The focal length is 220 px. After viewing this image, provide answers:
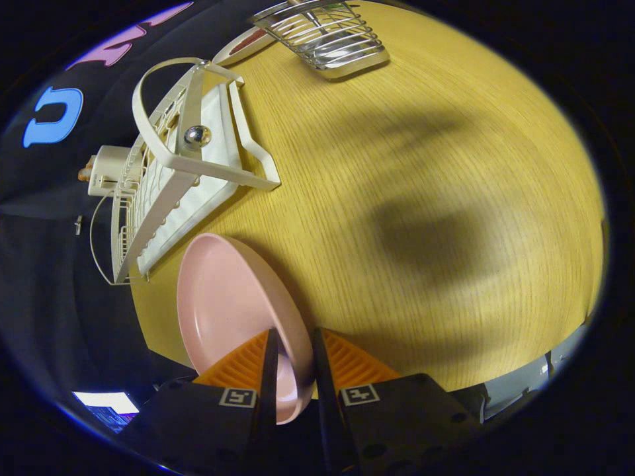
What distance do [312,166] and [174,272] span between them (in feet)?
0.89

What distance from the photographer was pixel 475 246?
3.50 inches

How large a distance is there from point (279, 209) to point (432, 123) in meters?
0.12

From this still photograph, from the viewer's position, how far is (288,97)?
0.527ft

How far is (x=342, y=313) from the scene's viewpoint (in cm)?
12.3

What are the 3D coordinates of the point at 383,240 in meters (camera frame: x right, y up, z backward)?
(0.036, -0.002, -0.114)

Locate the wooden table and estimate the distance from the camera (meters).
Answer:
(428, 165), 0.103 meters

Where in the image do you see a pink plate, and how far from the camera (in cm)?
(226, 301), 17.8 cm

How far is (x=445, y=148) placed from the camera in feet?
0.32

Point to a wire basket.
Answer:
(325,33)

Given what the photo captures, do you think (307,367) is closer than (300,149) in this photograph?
Yes

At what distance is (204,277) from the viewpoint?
0.20 metres

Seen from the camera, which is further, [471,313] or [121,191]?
[121,191]

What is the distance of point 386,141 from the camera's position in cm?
11.5

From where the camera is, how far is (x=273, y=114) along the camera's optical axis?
16.5 centimetres

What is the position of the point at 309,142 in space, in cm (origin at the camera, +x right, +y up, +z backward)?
(-0.4, 7.9, -14.2)

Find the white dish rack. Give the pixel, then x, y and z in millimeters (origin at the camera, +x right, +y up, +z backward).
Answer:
[183,172], at (-75, 45, -102)

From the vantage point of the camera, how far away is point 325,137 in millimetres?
136

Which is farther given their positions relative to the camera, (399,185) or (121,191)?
(121,191)

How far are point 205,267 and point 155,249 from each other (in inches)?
6.71

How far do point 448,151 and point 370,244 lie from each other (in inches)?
3.11
